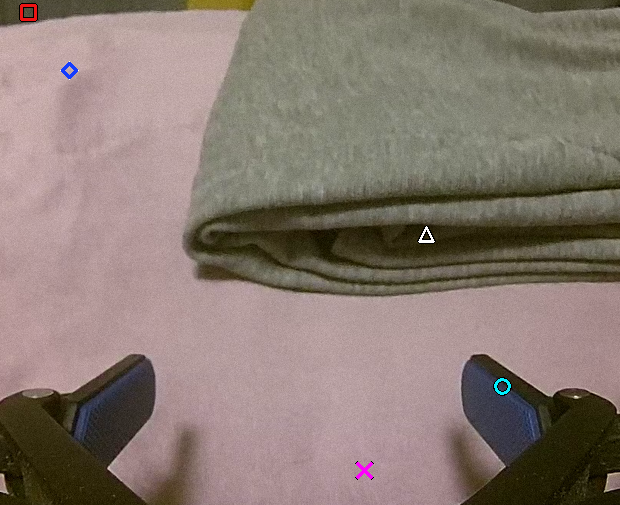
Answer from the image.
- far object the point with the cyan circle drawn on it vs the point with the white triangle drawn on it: the point with the white triangle drawn on it
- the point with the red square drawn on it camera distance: 1116 mm
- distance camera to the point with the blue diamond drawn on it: 405 mm
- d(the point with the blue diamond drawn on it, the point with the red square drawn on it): 934 mm
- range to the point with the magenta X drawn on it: 191 mm
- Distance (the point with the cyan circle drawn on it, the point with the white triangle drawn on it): 137 mm
